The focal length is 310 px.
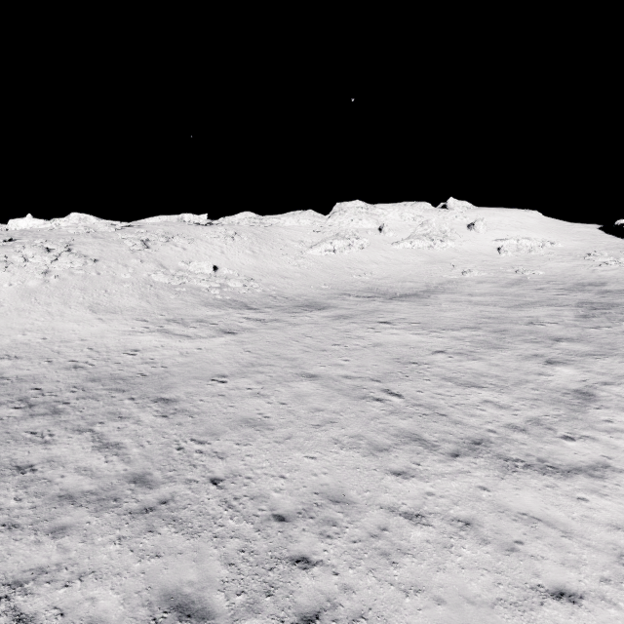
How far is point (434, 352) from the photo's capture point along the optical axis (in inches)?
732

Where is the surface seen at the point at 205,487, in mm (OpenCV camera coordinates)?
(-3021, 4980, 8828)

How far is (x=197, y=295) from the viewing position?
28703 mm

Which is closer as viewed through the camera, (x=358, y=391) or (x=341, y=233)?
(x=358, y=391)

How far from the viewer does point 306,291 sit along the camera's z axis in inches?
1345

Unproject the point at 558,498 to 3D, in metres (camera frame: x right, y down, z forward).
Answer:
(7.32, 5.55, 9.27)

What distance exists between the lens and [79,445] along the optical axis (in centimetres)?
1033

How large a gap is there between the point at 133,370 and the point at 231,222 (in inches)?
1877

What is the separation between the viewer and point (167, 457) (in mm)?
9898

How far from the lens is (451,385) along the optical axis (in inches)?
596

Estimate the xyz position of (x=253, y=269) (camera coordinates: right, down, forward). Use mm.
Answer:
(-7178, -5161, 37969)

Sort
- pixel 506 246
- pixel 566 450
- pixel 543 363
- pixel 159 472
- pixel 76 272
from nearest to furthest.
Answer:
pixel 159 472, pixel 566 450, pixel 543 363, pixel 76 272, pixel 506 246

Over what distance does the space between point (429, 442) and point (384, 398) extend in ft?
9.35

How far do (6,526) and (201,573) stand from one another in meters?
5.06

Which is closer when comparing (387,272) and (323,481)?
(323,481)

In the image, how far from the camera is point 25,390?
13695 mm

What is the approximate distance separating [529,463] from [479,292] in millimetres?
28132

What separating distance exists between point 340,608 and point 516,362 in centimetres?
1591

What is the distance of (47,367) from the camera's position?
52.3 ft

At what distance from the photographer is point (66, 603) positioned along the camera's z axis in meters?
6.07

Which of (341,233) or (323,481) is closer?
(323,481)

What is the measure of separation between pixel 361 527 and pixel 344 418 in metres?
4.45

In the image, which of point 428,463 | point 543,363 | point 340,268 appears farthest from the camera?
point 340,268
